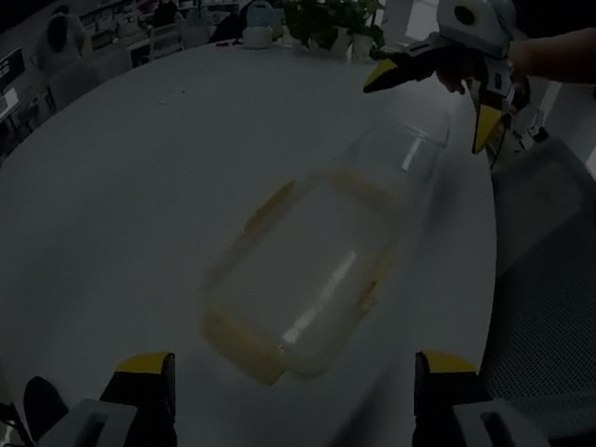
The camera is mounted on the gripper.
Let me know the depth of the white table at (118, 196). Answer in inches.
Approximately 9 in

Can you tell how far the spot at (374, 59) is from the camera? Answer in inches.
Approximately 29 in

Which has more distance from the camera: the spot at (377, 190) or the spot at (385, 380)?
The spot at (377, 190)

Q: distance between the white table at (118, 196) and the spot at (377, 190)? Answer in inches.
Approximately 11 in

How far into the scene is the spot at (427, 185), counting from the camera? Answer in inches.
Approximately 10 in

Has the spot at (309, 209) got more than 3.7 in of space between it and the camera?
Yep

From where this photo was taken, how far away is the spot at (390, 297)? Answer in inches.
Approximately 7 in

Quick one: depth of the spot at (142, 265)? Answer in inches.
Approximately 7 in

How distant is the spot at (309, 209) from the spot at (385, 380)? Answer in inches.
Approximately 6 in

